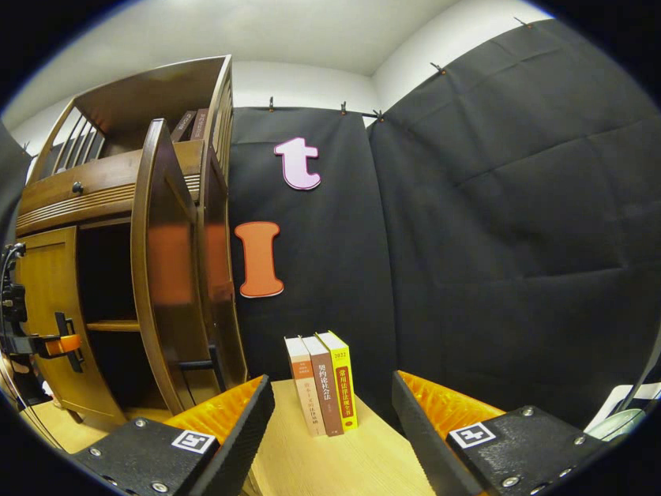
Depth estimate for the spot at x=172, y=117, please. (Unit: millimetres) Digits only.
701
Where along the depth axis is the spot at x=272, y=264, counting from the camera in millimetres? Digits only.
948
What's the distance to the spot at x=330, y=250 from the camera position in millimetres? Digits only.
1029
